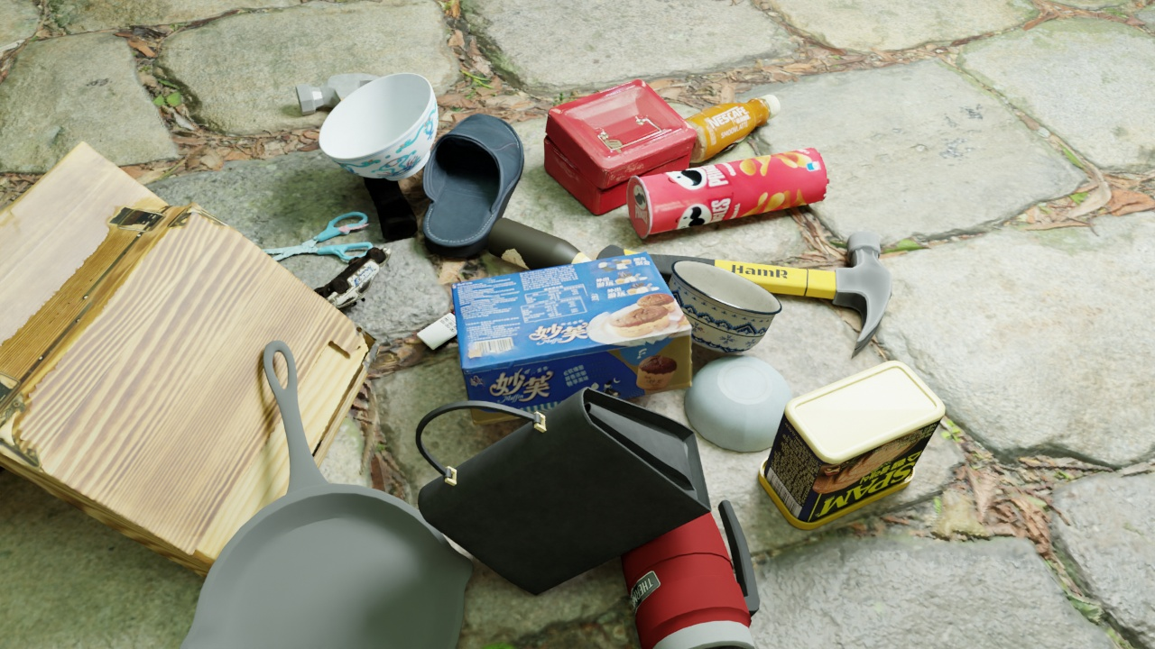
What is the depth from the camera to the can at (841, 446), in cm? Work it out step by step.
Edges: (760, 483), (940, 400)
Actual span across the view ≈ 17.3 cm
Span in pixels = sqrt((940 - 760)^2 + (483 - 400)^2) = 198 px
Focal length ≈ 830 px
Distance from the camera = focal length * actual span / span in pixels = 830 * 17.3 / 198 = 72.5 cm
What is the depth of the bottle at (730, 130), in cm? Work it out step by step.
Edges: (693, 149), (780, 107)
Actual span across the view ≈ 12.8 cm
Span in pixels = sqrt((780 - 693)^2 + (149 - 107)^2) = 97 px
Distance from the camera = focal length * actual span / span in pixels = 830 * 12.8 / 97 = 109.5 cm
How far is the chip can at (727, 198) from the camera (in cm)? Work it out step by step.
Edges: (628, 209), (827, 172)
Actual span across the view ≈ 24.1 cm
Span in pixels = sqrt((827 - 628)^2 + (209 - 172)^2) = 202 px
Distance from the camera = focal length * actual span / span in pixels = 830 * 24.1 / 202 = 99.0 cm
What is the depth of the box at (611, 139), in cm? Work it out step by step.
Edges: (552, 177), (671, 107)
Actual span across the view ≈ 17.2 cm
Span in pixels = sqrt((671 - 552)^2 + (177 - 107)^2) = 138 px
Distance from the camera = focal length * actual span / span in pixels = 830 * 17.2 / 138 = 103.4 cm
